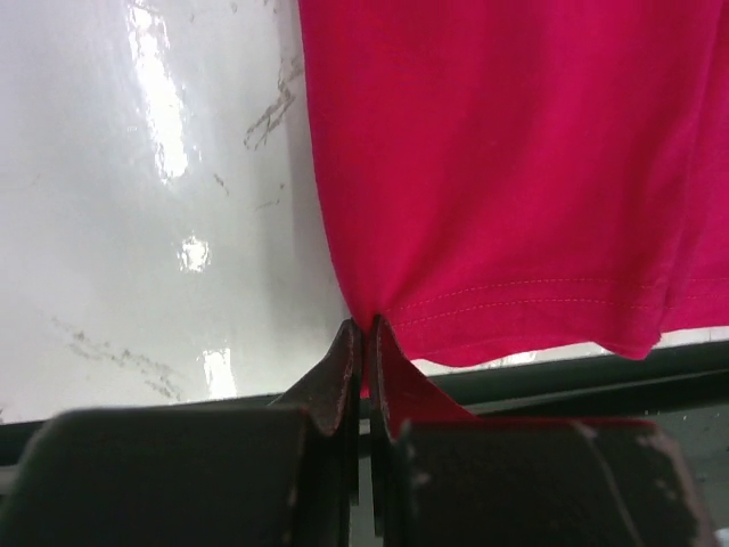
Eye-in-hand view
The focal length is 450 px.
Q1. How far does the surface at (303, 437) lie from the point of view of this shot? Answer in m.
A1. 0.036 m

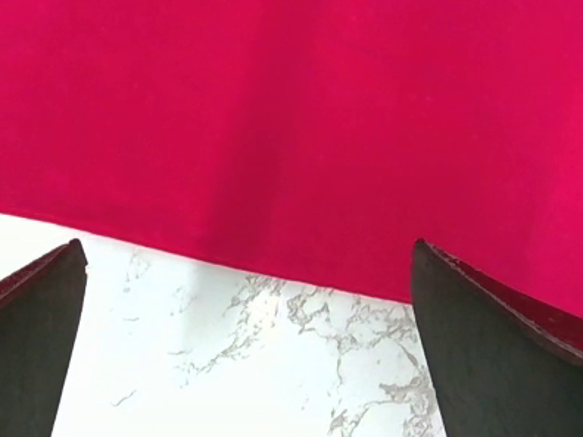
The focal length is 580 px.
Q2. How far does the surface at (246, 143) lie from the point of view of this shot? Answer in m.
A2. 0.261 m

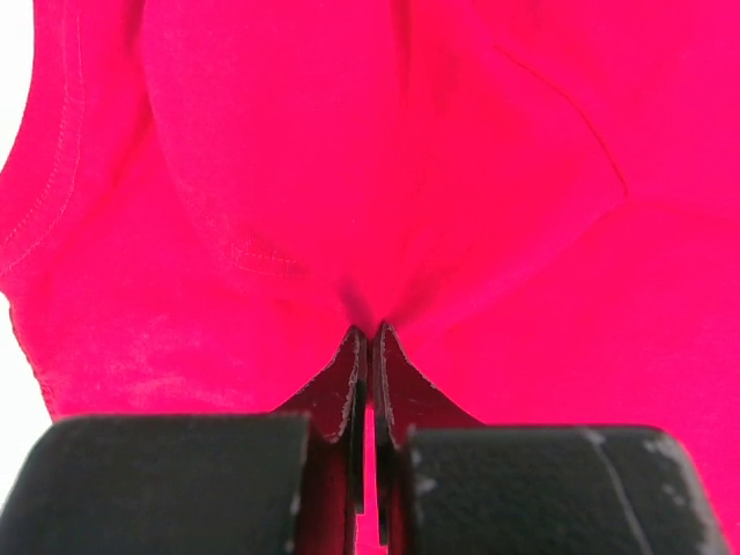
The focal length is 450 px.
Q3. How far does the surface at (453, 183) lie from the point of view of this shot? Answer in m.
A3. 0.157 m

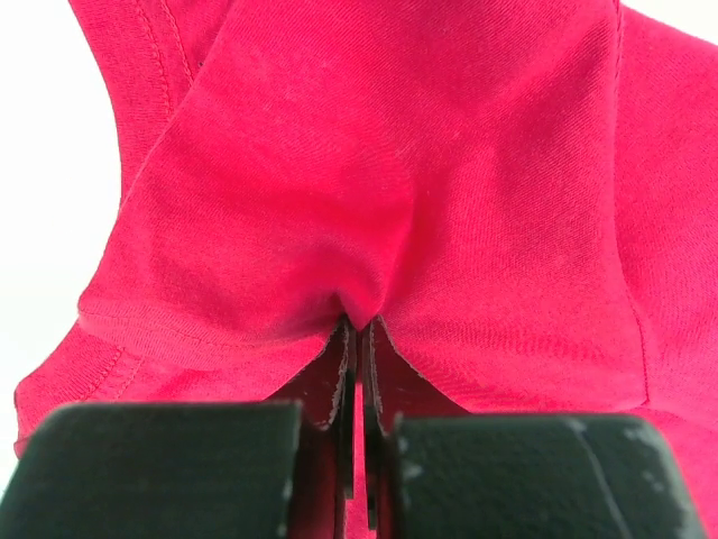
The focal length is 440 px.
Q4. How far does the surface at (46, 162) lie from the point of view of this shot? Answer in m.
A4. 0.137 m

